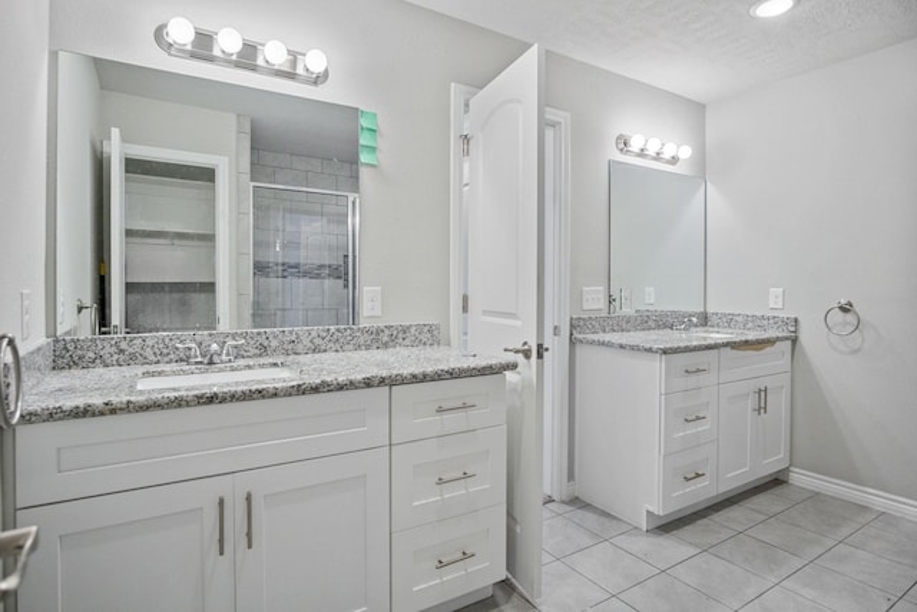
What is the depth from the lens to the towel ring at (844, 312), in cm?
258.0
